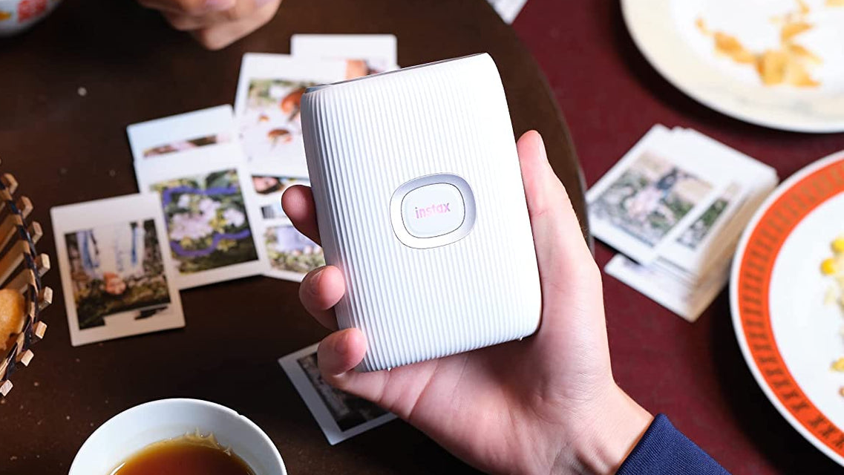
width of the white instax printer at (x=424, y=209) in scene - 8.6 centimeters.
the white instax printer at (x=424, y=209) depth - 60.6 centimeters.
